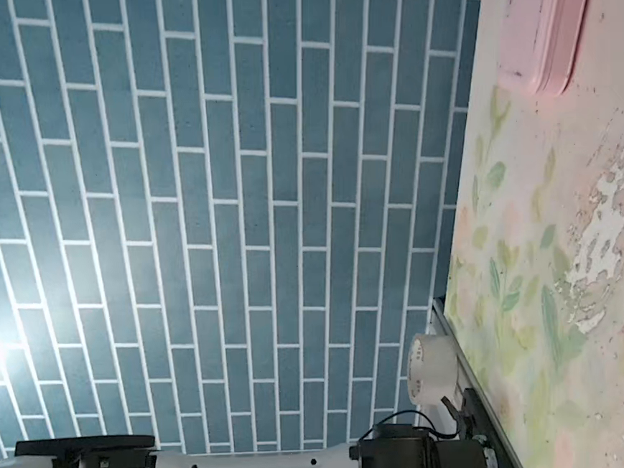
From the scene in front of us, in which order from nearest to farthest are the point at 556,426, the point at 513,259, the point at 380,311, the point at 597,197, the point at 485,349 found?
1. the point at 597,197
2. the point at 556,426
3. the point at 513,259
4. the point at 485,349
5. the point at 380,311

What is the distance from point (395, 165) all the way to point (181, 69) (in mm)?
295

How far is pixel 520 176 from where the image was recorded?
1.454 ft

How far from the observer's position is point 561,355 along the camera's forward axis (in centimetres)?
35.2

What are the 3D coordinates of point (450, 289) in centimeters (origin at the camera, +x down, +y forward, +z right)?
(7.5, 65.6, 19.6)

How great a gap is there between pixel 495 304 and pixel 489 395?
95 millimetres

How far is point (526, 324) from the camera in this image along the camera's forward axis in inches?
16.40

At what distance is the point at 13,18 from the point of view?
2.107 ft

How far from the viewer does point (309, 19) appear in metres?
0.639

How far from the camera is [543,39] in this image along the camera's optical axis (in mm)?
355

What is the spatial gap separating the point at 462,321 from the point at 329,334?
0.235 meters

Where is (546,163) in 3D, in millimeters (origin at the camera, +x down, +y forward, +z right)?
(-54, 395, 198)

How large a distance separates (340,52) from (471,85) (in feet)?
0.554

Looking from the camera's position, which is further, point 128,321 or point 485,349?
point 128,321

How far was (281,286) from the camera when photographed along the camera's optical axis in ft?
2.423

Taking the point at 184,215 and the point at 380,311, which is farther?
the point at 380,311

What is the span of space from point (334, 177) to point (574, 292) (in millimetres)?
404

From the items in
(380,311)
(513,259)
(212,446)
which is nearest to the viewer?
(513,259)

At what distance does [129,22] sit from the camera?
25.25 inches

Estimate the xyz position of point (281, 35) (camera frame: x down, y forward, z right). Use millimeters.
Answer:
(-222, 643, -31)

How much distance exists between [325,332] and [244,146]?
28.9 cm

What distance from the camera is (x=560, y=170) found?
37.1 centimetres
